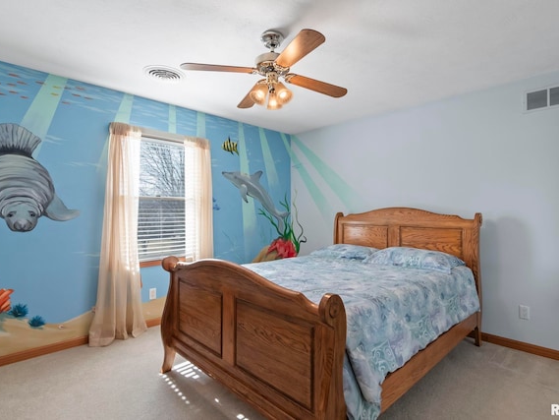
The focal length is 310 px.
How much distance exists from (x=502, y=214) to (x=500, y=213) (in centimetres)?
2

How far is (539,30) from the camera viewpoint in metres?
2.09

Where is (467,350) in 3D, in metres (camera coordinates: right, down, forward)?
(1.76, 1.32, 2.85)

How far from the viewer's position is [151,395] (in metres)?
2.19

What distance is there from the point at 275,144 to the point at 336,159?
105 cm

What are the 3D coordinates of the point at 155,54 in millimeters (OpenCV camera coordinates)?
(-996, -1251, 2482)

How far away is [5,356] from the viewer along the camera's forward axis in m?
2.62

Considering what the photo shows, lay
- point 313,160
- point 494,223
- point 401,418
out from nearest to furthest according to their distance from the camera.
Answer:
point 401,418
point 494,223
point 313,160

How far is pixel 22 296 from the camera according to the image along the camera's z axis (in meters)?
2.70

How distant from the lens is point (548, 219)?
2733 mm

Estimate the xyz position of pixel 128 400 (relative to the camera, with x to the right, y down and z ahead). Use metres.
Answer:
(-1.04, 1.31, 2.13)

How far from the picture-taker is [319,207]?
4.66 m

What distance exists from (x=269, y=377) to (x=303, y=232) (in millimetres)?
3315

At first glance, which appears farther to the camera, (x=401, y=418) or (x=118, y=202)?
(x=118, y=202)

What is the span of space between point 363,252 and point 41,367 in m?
3.21

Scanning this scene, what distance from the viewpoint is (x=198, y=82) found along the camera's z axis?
3.00 meters

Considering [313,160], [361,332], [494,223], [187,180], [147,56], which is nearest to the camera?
[361,332]

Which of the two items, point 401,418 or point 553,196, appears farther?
point 553,196

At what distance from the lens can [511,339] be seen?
2.92 metres

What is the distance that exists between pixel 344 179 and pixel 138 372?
3.26 metres

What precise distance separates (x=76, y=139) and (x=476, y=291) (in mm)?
4138

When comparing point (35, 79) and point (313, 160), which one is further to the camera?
point (313, 160)

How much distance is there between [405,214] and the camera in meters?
3.56
